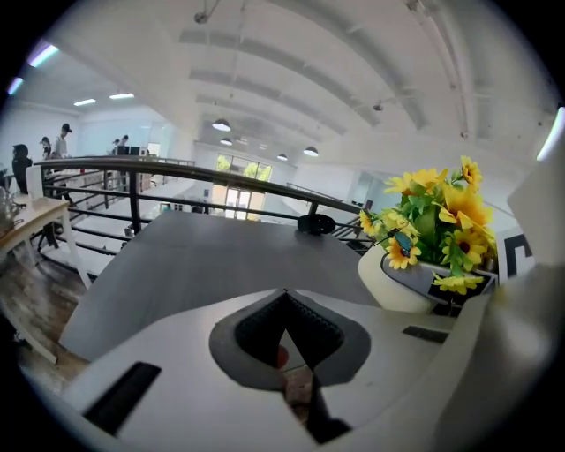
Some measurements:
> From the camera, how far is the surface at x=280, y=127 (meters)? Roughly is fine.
roughly 4.57 meters
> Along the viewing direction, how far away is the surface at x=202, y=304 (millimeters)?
roughly 270 millimeters
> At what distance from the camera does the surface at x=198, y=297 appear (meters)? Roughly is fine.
roughly 0.28 meters
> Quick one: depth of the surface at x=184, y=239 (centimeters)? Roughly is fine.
roughly 47 centimeters
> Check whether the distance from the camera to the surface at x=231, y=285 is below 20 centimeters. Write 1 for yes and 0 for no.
0
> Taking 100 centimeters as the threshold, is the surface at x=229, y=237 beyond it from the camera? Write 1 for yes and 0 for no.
0
